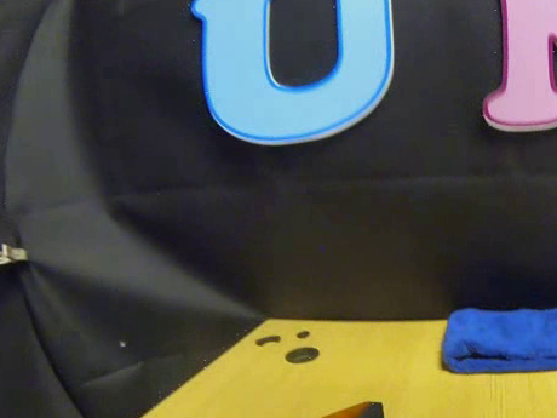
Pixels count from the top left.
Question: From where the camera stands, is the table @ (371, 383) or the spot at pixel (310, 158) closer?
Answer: Pretty sure it's the table @ (371, 383).

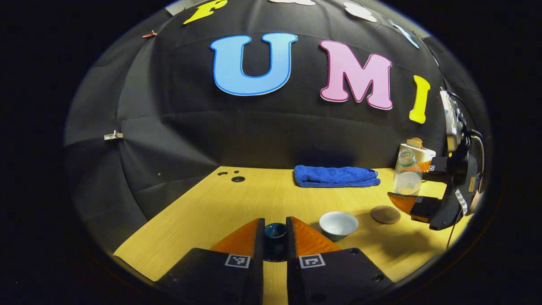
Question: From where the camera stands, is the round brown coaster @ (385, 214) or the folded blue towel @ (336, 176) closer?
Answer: Pretty sure it's the round brown coaster.

